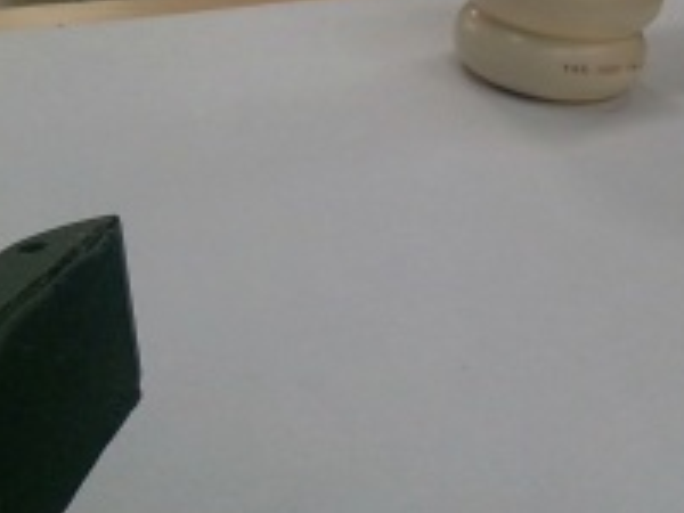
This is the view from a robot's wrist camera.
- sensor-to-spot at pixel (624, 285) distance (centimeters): 23.9
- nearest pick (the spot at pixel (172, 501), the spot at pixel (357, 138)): spot at pixel (172, 501)
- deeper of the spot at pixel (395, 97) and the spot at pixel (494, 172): spot at pixel (395, 97)
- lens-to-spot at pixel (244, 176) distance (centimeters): 28.6
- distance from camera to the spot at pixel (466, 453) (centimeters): 18.1
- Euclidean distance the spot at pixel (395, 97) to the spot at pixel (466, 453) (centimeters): 21.4
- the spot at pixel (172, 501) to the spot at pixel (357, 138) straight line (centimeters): 18.6
